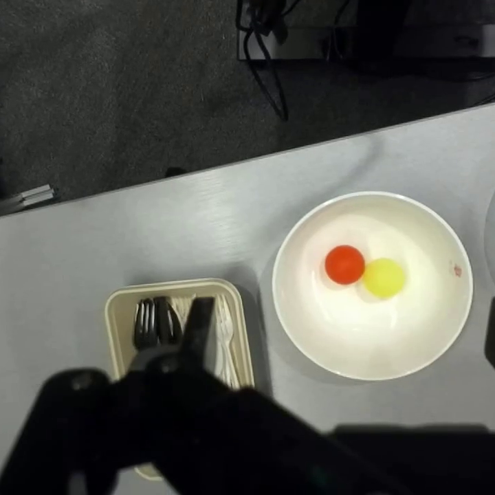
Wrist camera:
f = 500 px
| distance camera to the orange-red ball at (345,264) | 49.4 cm |
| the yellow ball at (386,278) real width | 4.0 cm |
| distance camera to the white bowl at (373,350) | 50.4 cm |
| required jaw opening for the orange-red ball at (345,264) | 3.9 cm |
